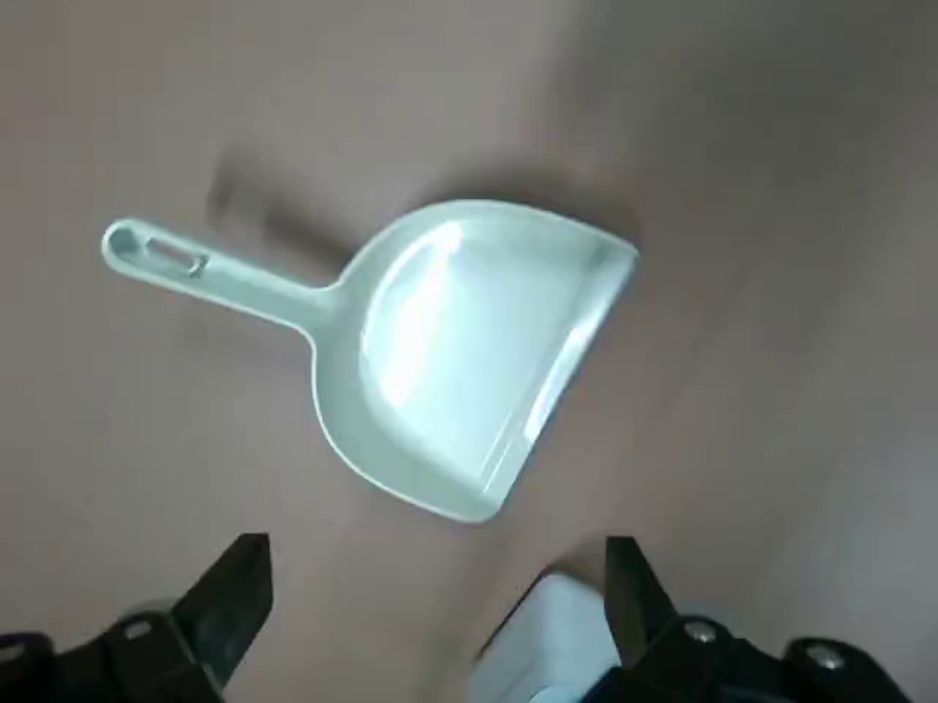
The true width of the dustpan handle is 0.03 m.
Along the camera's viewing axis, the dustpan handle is 0.33 m out.
